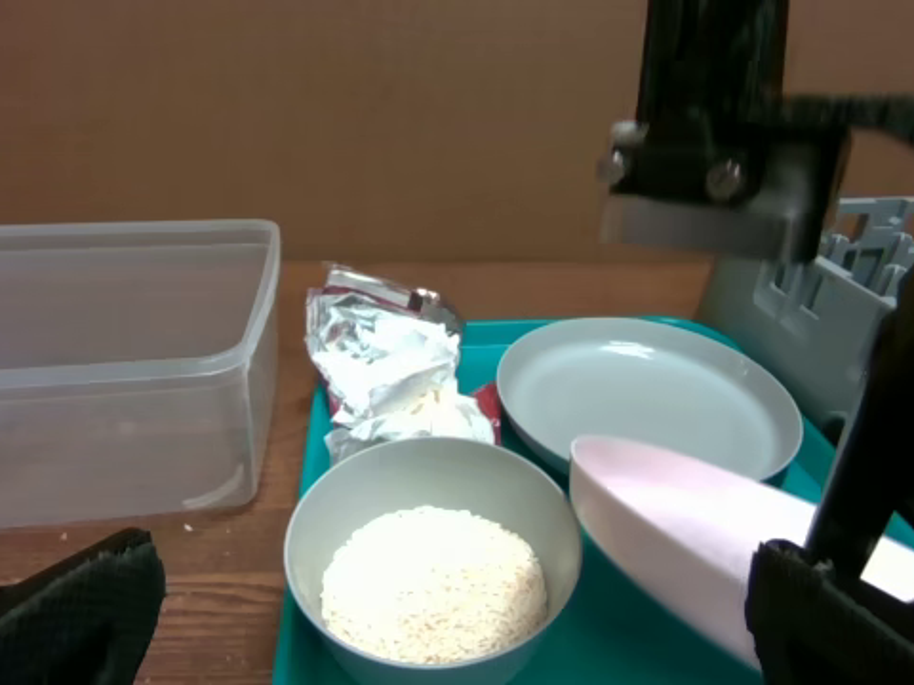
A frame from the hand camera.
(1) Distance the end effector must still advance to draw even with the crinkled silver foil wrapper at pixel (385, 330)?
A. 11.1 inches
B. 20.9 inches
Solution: A.
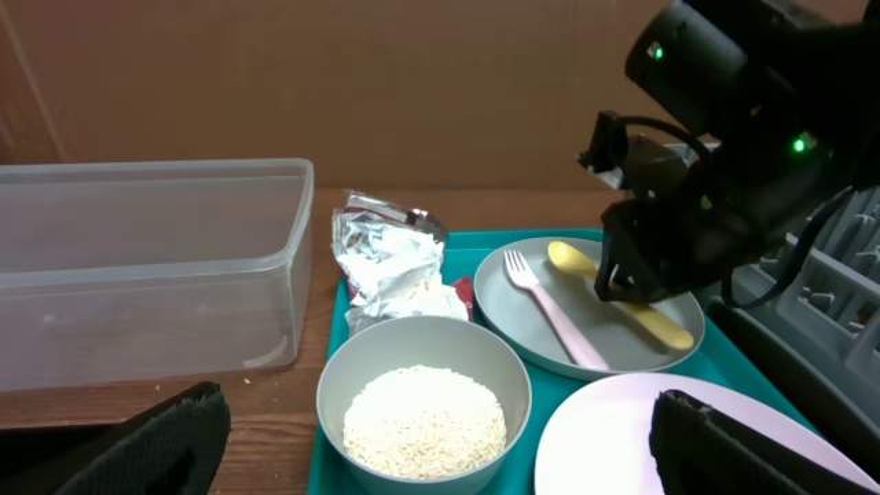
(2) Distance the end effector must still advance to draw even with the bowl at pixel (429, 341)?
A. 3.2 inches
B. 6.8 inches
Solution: B.
